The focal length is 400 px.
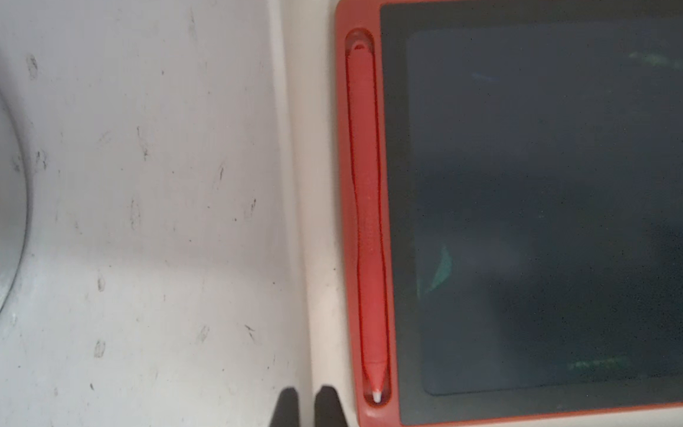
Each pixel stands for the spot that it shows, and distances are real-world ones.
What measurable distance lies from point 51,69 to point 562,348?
0.763 ft

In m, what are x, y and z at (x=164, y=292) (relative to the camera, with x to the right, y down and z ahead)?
(-0.073, 0.030, 0.151)

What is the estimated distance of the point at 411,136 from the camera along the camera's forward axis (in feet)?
0.550

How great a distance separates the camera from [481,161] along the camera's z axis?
0.170m

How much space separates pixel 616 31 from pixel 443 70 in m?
0.069

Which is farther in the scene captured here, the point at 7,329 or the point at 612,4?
the point at 612,4

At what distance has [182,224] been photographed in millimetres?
154

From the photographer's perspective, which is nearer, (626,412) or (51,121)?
(51,121)

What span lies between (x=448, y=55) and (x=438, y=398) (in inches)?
5.00

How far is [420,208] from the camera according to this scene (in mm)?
168

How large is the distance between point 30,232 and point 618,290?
23.6 cm

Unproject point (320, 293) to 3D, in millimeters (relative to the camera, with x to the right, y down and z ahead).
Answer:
(-9, 31, 162)

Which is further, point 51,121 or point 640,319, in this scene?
point 640,319

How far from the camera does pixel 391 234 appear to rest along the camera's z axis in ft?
0.544

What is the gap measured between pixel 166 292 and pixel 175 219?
28 millimetres

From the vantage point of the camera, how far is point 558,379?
0.175m

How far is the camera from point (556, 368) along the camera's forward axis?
0.175m

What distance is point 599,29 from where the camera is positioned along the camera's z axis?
0.585ft

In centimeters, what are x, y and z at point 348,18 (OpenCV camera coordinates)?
(0.1, -7.3, 16.4)

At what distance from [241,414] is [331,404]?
0.083 meters

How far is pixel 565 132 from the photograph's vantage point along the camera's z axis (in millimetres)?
175
